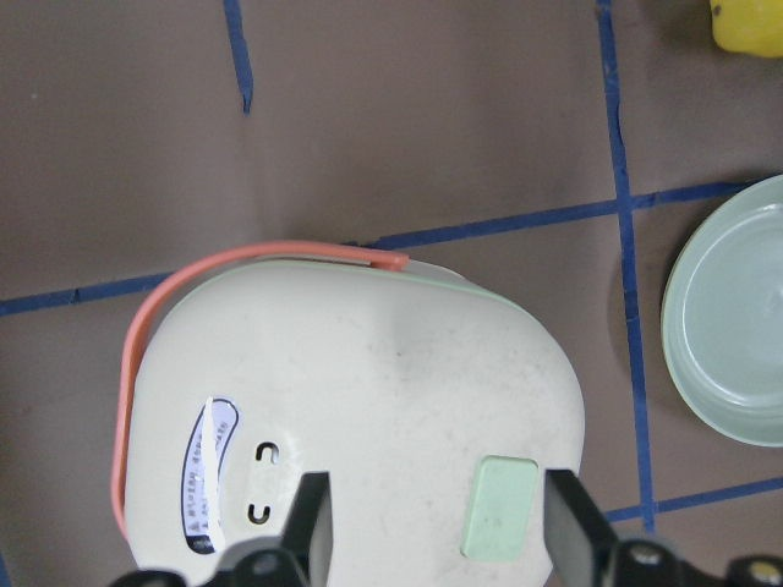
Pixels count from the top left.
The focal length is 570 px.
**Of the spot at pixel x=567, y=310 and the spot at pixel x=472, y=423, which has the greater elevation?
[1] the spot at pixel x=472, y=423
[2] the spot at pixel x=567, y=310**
1

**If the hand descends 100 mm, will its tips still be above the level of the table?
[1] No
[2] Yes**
2

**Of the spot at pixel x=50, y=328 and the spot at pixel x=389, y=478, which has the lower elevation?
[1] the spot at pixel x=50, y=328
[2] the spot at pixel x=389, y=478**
1

